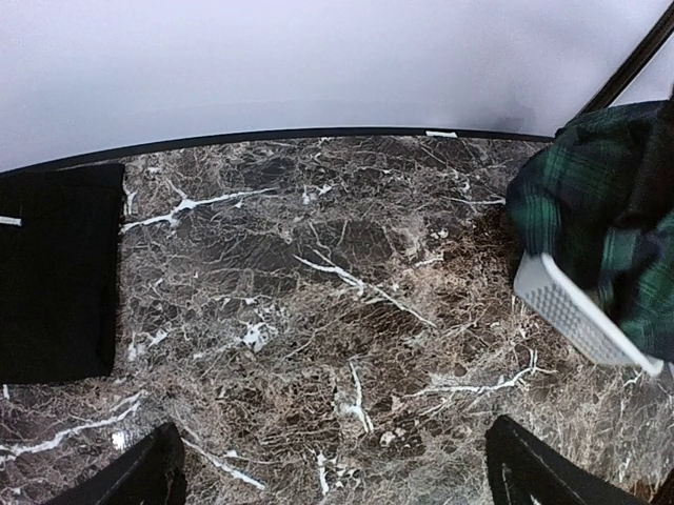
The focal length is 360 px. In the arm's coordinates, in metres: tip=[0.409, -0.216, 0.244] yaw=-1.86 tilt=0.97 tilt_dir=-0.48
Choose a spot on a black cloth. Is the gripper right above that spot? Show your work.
Black cloth: pixel (59, 257)
Going straight down, the gripper lands at: (265, 442)
Error right in the picture ≈ -0.221 m
Error up in the picture ≈ 0.144 m
Picture right, in the arm's axes = (cos(yaw), sin(yaw)) = (cos(-1.86), sin(-1.86)) = (-0.285, -0.958)
Picture up, in the arm's axes = (-sin(yaw), cos(yaw)) = (0.958, -0.285)
Move = error right × picture right + error up × picture up = -0.221 × (-0.285, -0.958) + 0.144 × (0.958, -0.285) = (0.201, 0.171) m
Target = tip + move = (0.409, -0.216) + (0.201, 0.171) = (0.610, -0.045) m
Length of the move = √(0.201² + 0.171²) = 0.264 m
Lined up (within 0.02 m)? 0.264 ≥ 0.02, so no
